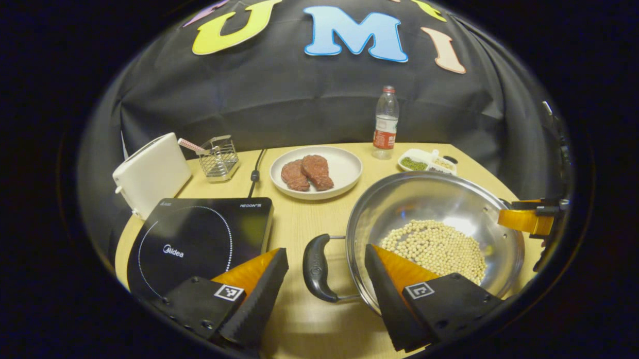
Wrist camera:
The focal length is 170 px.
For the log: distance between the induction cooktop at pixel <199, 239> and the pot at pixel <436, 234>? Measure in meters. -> 0.364
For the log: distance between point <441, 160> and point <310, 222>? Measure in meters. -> 0.436
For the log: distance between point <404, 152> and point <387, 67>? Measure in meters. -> 0.333
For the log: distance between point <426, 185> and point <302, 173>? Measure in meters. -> 0.266
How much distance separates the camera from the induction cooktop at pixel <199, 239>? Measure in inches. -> 6.9
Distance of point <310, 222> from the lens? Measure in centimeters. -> 28.1
